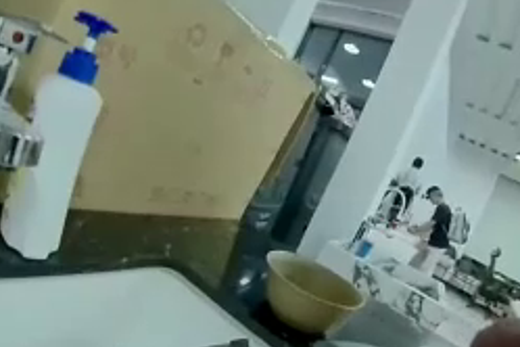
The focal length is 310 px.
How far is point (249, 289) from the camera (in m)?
0.369
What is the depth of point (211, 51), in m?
0.411
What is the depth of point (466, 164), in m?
5.156
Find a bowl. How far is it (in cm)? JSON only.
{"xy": [310, 299], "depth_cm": 30.2}
